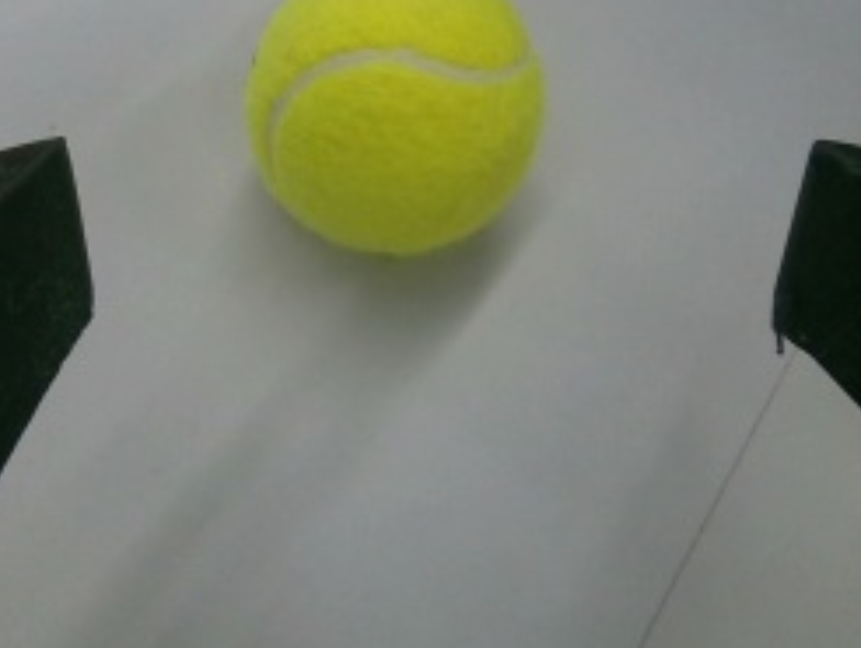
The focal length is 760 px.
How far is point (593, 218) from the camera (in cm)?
20.7
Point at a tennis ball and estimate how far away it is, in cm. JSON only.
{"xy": [393, 89], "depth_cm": 14.1}
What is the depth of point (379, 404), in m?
0.175
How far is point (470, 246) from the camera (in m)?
0.198
